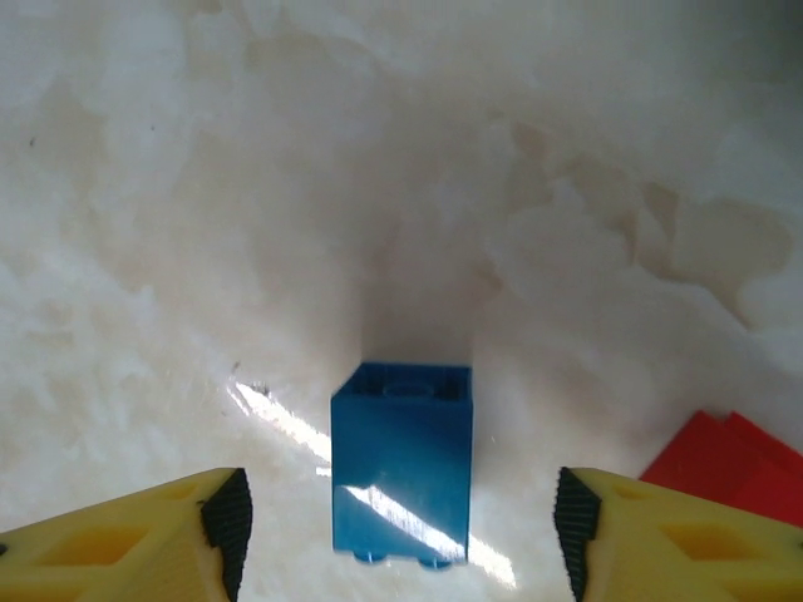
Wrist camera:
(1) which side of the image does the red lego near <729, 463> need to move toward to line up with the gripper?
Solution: left
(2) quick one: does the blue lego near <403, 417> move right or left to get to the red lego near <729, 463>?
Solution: right
